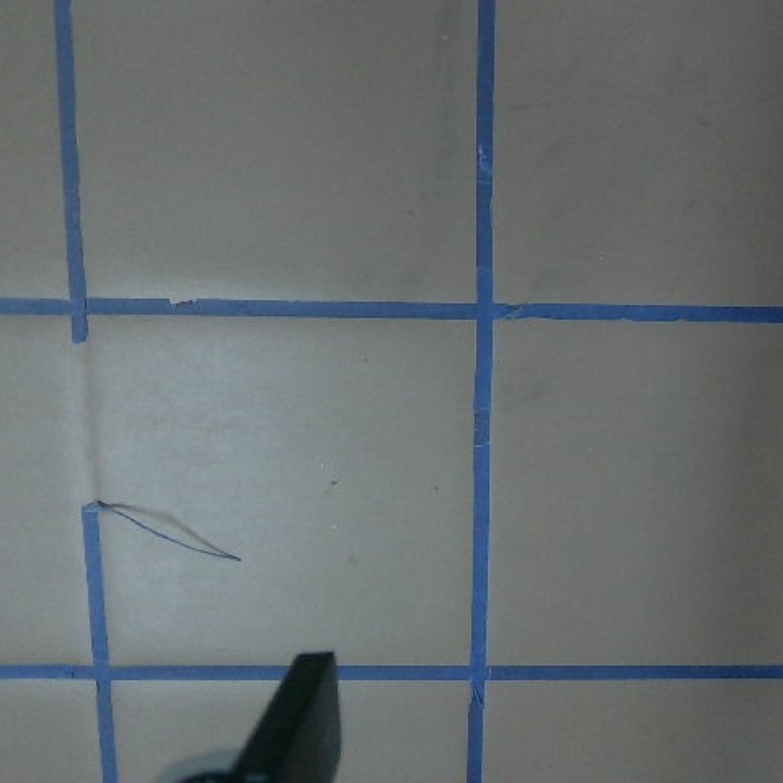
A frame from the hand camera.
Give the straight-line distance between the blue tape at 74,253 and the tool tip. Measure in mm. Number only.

421

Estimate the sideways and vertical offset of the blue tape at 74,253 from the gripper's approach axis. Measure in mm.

left 271; up 107

